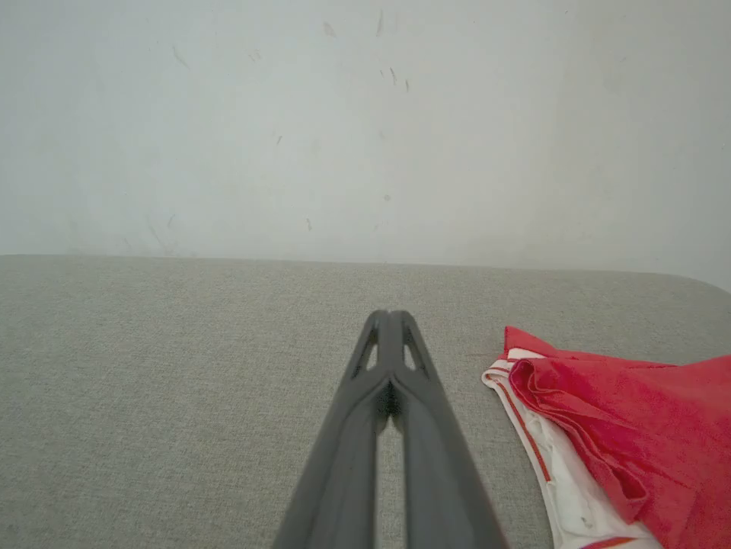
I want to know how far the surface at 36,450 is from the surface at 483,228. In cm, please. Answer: About 54.0cm.
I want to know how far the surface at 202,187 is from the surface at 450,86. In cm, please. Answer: About 39.6cm.
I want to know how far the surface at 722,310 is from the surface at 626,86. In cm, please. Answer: About 29.4cm.
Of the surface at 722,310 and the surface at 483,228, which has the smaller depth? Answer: The surface at 722,310.
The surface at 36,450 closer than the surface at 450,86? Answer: Yes.
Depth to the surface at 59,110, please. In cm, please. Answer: About 56.3cm.
